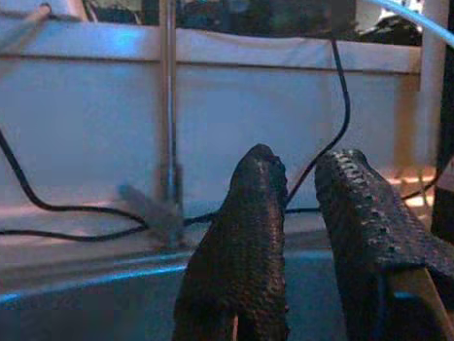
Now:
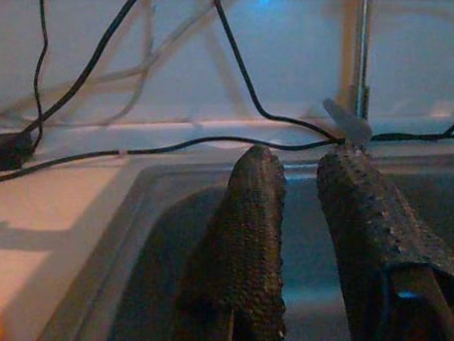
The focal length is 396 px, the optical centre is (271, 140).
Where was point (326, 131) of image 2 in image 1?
[137, 215]
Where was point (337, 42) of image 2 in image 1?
[143, 115]
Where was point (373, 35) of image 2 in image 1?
[187, 107]
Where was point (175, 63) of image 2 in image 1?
out of view
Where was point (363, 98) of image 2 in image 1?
[175, 179]
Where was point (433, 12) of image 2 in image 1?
[249, 84]
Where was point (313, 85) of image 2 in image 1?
[116, 163]
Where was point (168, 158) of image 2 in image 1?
out of view
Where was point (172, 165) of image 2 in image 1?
out of view
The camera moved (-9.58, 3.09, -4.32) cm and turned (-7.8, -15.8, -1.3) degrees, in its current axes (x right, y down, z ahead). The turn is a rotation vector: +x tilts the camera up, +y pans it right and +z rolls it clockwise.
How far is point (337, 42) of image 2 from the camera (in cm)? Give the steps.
Same point in image 1: (143, 115)
Lens distortion: small
Without the rotation = (143, 115) rotated by (7.8, 15.8, 1.3) degrees = (256, 61)
Disparity in x = 256 - 337 = -81 px
Pixels from centre = 256 - 271 = -15 px
Depth = (focal length * move right - pixels from centre * move ahead) / disparity = (396 * (-9.58) - (-15) * (-4.32)) / (-81) = (-3793.68 - 64.8) / (-81) = -3858.48 / (-81) = 47.6 cm
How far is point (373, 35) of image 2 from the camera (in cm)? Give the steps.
Same point in image 1: (187, 107)
Lens distortion: small
Without the rotation = (187, 107) rotated by (7.8, 15.8, 1.3) degrees = (298, 52)
Disparity in x = 298 - 373 = -75 px
Pixels from centre = 298 - 271 = 27 px
Depth = (focal length * move right - pixels from centre * move ahead) / disparity = (396 * (-9.58) - 27 * (-4.32)) / (-75) = (-3793.68 - (-116.64)) / (-75) = -3677.04 / (-75) = 49.0 cm
